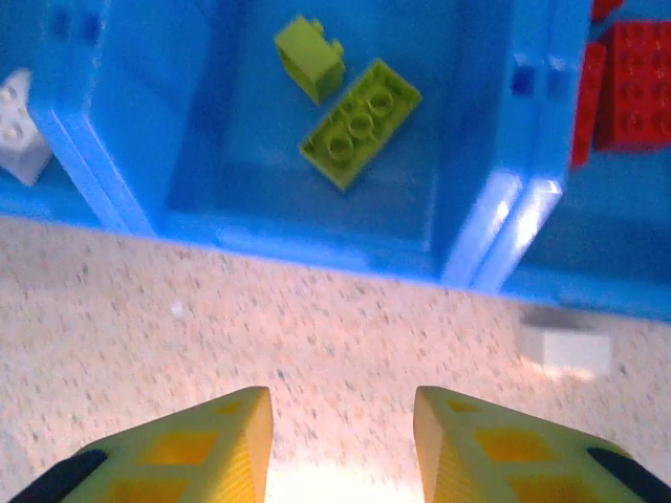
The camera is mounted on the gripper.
Query: To move the white brick at [20, 126] toward the middle of the image, do I slide it left or right?
Result: Right.
Query: Which direction, right or left, is a sideways-moving arm going if it passes over the white brick at [20, 126] before the small block at [310, 57]?
Result: Right.
